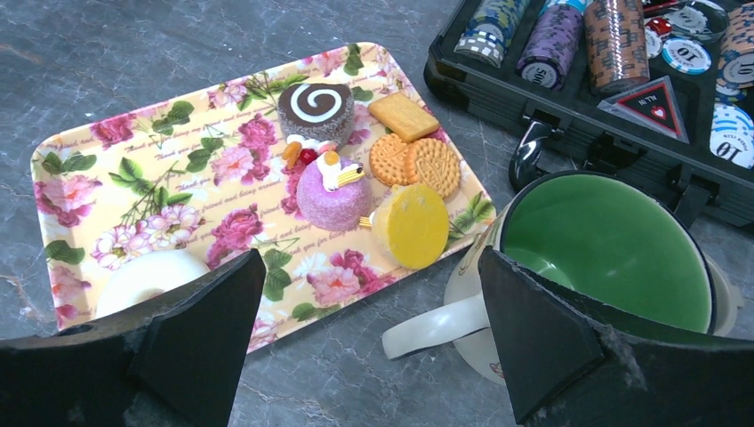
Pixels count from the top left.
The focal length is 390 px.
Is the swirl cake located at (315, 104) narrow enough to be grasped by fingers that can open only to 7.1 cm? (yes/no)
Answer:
Yes
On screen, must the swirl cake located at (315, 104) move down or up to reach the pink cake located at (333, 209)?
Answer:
Down
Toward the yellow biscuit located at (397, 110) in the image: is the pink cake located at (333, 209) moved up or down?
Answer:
Up
